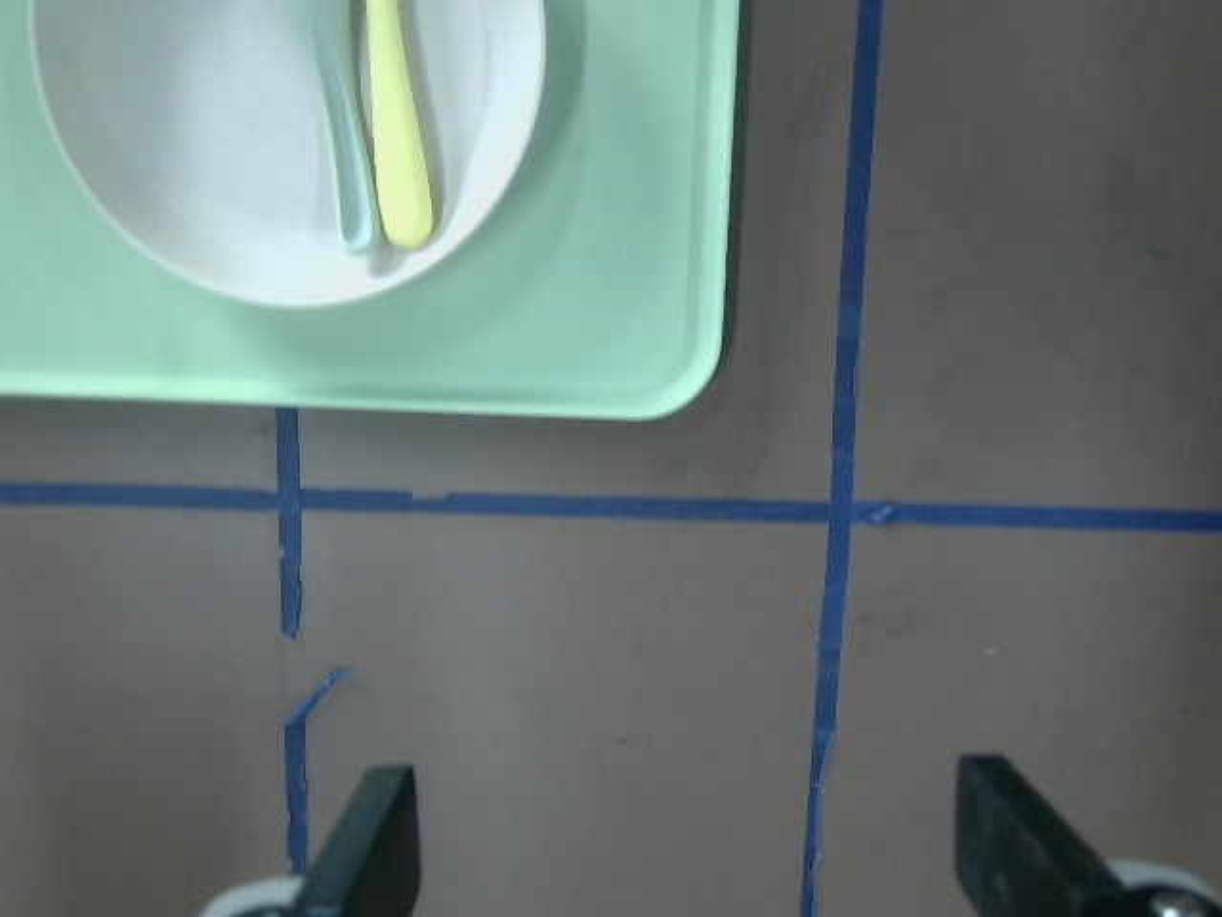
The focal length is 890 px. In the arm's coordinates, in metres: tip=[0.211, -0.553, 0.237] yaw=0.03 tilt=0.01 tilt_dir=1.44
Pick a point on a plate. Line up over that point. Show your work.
Plate: pixel (184, 104)
Where the gripper would land: (645, 541)
Error right in the image ≈ -0.186 m
Error up in the image ≈ 0.189 m
Image right, in the arm's axes = (cos(yaw), sin(yaw)) = (cos(0.03), sin(0.03)) = (1.000, 0.030)
Image up, in the arm's axes = (-sin(yaw), cos(yaw)) = (-0.030, 1.000)
Move = error right × image right + error up × image up = -0.186 × (1.000, 0.030) + 0.189 × (-0.030, 1.000) = (-0.192, 0.183) m
Target = tip + move = (0.211, -0.553) + (-0.192, 0.183) = (0.019, -0.370) m
Length of the move = √((-0.192)² + 0.183²) = 0.265 m
Already lined up (within 0.02 m)? 0.265 ≥ 0.02, so no
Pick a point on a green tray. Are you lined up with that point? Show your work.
Green tray: pixel (579, 306)
Where the gripper would land: (645, 541)
Error right in the image ≈ -0.027 m
Error up in the image ≈ 0.104 m
Image right, in the arm's axes = (cos(yaw), sin(yaw)) = (cos(0.03), sin(0.03)) = (1.000, 0.030)
Image up, in the arm's axes = (-sin(yaw), cos(yaw)) = (-0.030, 1.000)
Move = error right × image right + error up × image up = -0.027 × (1.000, 0.030) + 0.104 × (-0.030, 1.000) = (-0.030, 0.103) m
Target = tip + move = (0.211, -0.553) + (-0.030, 0.103) = (0.181, -0.450) m
Length of the move = √((-0.030)² + 0.103²) = 0.107 m
Lined up (within 0.02 m)? 0.107 ≥ 0.02, so no
